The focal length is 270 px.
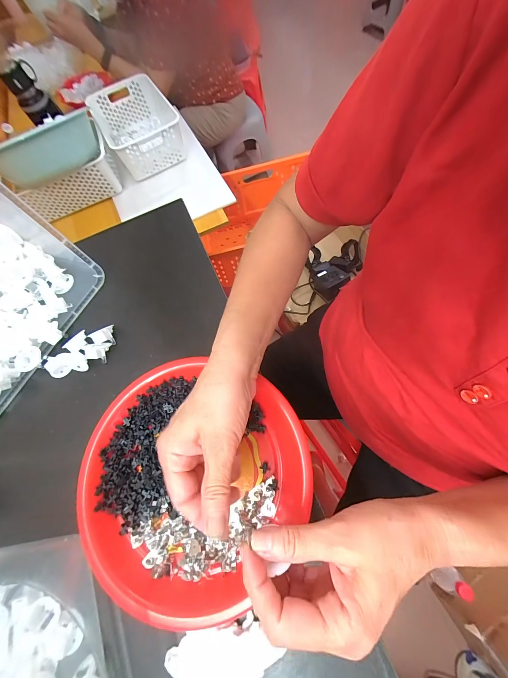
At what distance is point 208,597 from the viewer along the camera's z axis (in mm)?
237

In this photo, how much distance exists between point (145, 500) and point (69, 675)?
144 mm

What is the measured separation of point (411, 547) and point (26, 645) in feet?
1.108

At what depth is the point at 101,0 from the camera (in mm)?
1215

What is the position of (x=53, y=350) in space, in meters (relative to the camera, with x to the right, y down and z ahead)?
(-0.266, 0.015, 0.359)

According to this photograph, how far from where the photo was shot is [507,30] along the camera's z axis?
127mm

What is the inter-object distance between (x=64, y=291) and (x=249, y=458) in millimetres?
352

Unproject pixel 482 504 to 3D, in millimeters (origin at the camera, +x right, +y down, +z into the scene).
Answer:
(174, 126, 207)

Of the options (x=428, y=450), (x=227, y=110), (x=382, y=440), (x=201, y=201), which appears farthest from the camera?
(x=227, y=110)

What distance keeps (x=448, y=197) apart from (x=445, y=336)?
0.106 metres

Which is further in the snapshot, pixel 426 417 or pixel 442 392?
pixel 426 417

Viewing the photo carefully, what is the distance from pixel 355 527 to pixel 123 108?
123.6 centimetres

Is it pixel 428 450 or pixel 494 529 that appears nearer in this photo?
pixel 494 529

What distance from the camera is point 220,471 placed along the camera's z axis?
0.190 meters

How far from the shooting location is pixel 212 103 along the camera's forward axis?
1.098 meters

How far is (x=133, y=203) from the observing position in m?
0.811

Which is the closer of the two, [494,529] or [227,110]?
[494,529]

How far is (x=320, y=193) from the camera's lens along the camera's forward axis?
0.254 m

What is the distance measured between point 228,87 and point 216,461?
4.664ft

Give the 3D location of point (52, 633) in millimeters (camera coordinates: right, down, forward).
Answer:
(-180, 263, 242)

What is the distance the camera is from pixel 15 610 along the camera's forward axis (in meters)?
0.250

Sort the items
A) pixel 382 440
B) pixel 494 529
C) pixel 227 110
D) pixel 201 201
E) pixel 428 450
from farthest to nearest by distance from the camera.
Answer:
1. pixel 227 110
2. pixel 201 201
3. pixel 382 440
4. pixel 428 450
5. pixel 494 529

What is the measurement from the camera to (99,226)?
812 millimetres
